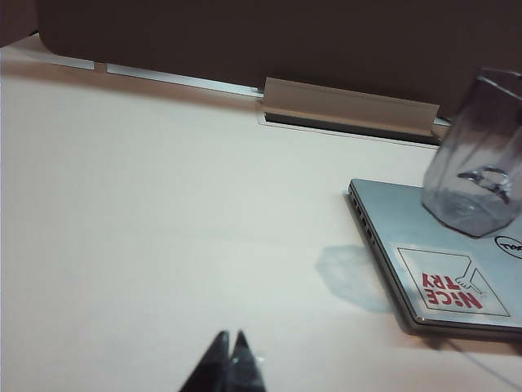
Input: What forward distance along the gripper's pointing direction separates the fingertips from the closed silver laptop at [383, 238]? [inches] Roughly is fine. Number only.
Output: 10
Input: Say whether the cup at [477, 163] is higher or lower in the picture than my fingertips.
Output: higher
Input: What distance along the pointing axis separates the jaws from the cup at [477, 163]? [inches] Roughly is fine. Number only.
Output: 6
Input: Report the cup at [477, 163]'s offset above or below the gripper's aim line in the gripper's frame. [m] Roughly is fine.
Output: down by 0.02
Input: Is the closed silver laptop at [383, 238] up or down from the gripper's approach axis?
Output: down
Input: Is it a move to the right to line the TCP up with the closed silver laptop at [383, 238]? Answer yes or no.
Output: yes
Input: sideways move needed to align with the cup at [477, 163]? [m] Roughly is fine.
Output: right by 0.15
